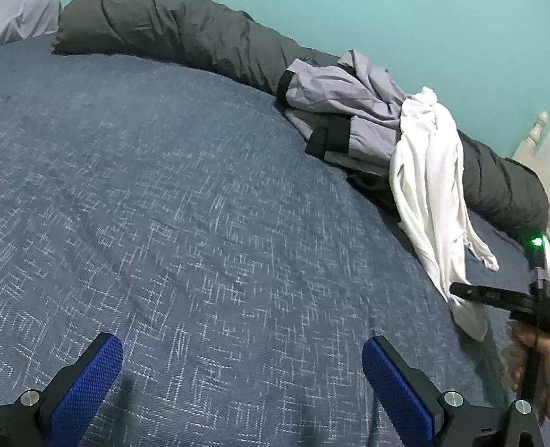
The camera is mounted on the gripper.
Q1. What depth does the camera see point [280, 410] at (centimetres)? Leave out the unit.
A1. 15.9

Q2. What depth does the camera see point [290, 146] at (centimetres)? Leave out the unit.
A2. 46.7

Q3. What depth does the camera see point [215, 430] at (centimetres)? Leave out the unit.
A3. 13.3

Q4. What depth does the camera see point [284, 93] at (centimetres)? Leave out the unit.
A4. 61.0

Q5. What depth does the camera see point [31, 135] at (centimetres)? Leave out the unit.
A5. 23.5

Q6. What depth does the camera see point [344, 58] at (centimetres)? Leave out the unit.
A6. 69.0

